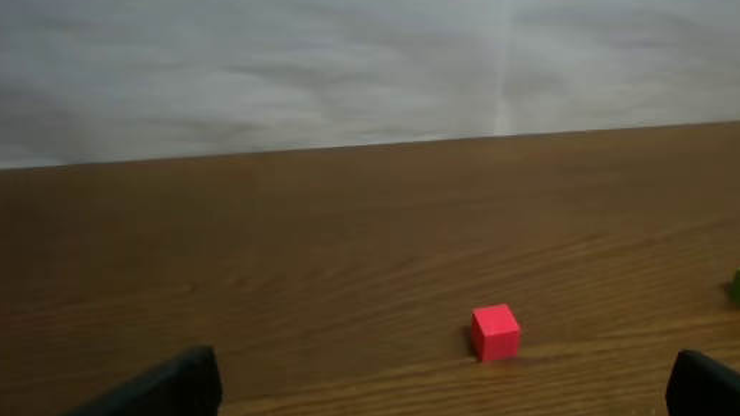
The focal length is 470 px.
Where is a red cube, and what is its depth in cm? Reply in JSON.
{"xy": [494, 333], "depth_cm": 31.0}
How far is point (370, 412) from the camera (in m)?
0.284
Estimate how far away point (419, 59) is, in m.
0.601
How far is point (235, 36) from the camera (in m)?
0.538
